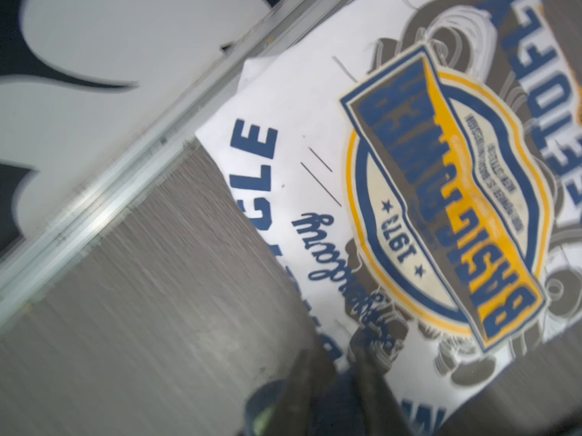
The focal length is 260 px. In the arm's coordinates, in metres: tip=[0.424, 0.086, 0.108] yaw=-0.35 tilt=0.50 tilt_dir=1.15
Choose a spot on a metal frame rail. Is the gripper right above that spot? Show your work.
Metal frame rail: pixel (124, 179)
Spot straight below the gripper: (321, 313)
Gap right in the picture ≈ -0.144 m
Gap up in the picture ≈ 0.084 m
Picture right, in the arm's axes = (cos(yaw), sin(yaw)) = (cos(-0.35), sin(-0.35)) = (0.939, -0.343)
Picture up, in the arm's axes = (-sin(yaw), cos(yaw)) = (0.343, 0.939)
Move = gap right * picture right + gap up * picture up = -0.144 * (0.939, -0.343) + 0.084 * (0.343, 0.939) = (-0.106, 0.128) m
Target = tip + move = (0.424, 0.086) + (-0.106, 0.128) = (0.318, 0.214) m
Length of the move = sqrt((-0.106)^2 + 0.128^2) = 0.166 m
Lined up (within 0.02 m)? 0.166 >= 0.02, so no
